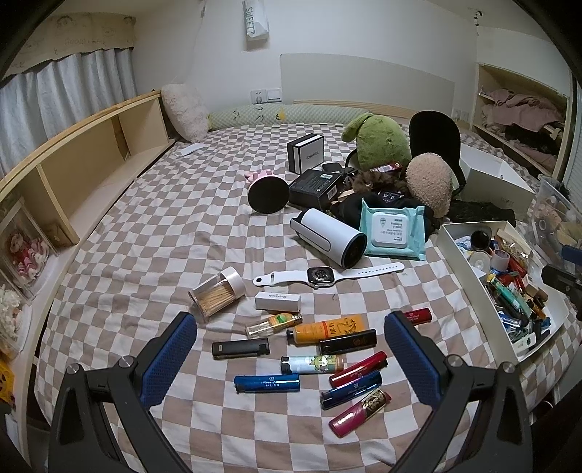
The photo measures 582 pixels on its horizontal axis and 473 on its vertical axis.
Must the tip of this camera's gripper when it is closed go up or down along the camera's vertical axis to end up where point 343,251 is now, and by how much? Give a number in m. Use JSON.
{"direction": "up", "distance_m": 0.031}

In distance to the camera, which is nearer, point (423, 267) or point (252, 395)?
point (252, 395)

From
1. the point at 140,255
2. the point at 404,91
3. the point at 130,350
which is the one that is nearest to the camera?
the point at 130,350

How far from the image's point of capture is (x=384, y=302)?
0.32 meters

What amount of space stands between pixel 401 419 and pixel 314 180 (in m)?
0.49

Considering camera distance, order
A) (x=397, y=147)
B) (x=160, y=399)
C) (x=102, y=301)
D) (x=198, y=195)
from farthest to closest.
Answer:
1. (x=198, y=195)
2. (x=397, y=147)
3. (x=102, y=301)
4. (x=160, y=399)

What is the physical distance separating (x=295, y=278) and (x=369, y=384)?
19.9 centimetres

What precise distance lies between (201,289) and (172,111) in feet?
3.03

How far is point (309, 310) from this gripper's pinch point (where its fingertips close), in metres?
0.20

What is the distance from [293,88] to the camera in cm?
102.2

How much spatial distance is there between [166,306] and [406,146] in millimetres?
664

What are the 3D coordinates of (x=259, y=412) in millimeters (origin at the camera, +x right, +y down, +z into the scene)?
(-35, 192, 211)

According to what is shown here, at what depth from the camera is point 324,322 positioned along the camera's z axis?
0.30 metres

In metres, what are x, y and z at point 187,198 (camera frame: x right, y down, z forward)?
(-0.279, -0.139, 0.559)

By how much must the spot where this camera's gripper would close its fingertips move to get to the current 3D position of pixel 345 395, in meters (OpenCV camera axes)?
(0.067, 0.138, 0.087)

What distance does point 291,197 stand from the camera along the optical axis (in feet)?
1.71

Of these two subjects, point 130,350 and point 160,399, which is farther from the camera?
point 130,350

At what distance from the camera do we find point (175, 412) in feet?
0.65

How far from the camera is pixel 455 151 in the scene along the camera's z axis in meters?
0.42

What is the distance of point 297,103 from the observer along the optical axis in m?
1.08

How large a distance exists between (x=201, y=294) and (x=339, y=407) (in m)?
0.25

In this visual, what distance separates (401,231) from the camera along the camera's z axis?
374 millimetres

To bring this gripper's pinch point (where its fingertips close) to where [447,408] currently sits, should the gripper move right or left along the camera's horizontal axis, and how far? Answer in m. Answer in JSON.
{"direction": "right", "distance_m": 0.048}

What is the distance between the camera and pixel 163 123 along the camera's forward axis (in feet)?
2.62

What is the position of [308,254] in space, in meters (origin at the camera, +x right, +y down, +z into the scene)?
(0.036, 0.010, 0.411)

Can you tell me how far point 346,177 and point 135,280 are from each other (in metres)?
0.53

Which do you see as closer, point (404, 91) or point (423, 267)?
point (423, 267)
